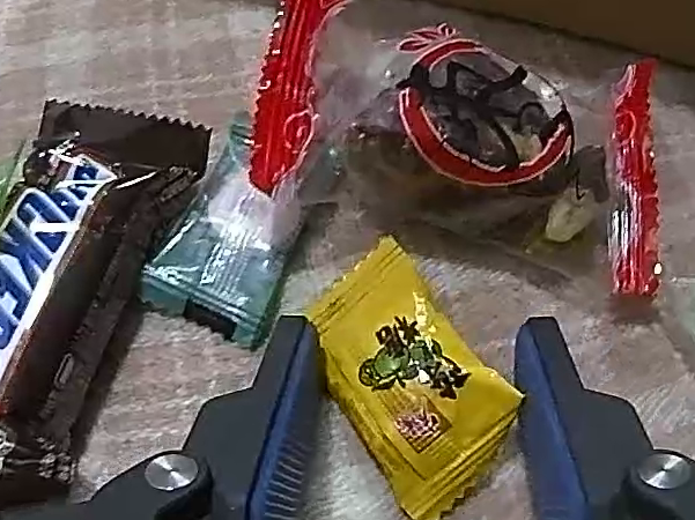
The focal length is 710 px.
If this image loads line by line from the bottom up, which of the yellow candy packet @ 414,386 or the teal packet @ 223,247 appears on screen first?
The yellow candy packet.
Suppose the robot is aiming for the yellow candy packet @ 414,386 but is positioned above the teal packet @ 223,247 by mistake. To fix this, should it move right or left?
Right.
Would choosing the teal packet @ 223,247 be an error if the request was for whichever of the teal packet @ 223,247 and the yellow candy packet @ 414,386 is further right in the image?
Yes.
